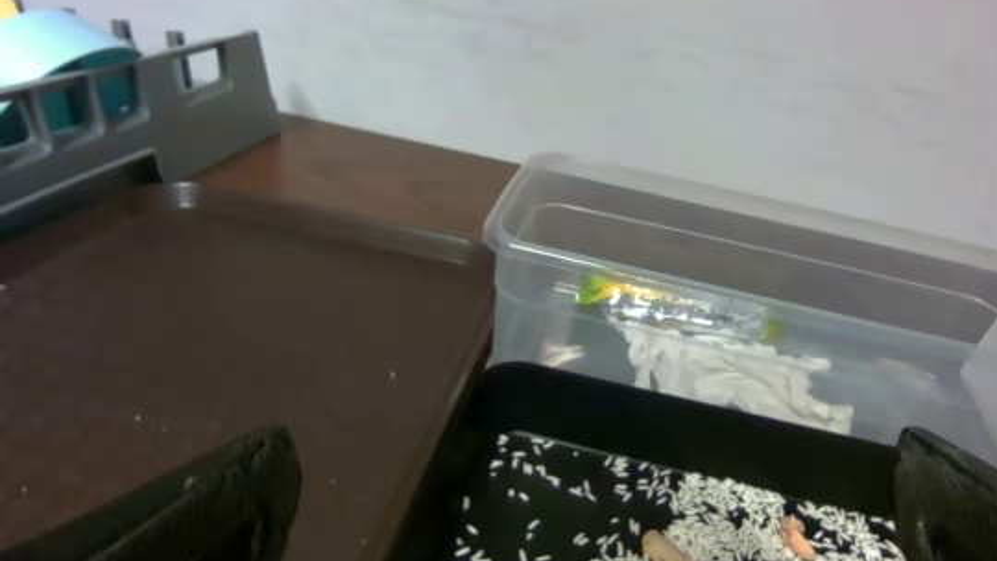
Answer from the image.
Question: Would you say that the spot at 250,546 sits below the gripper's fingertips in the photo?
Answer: Yes.

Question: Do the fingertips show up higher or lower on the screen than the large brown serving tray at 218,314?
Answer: In the frame, the fingertips appear lower than the large brown serving tray at 218,314.

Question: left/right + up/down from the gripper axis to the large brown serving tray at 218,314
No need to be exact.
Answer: Shift 22 centimeters to the left and 11 centimeters down.

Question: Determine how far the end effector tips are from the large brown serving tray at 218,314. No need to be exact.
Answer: Something like 34 centimeters.

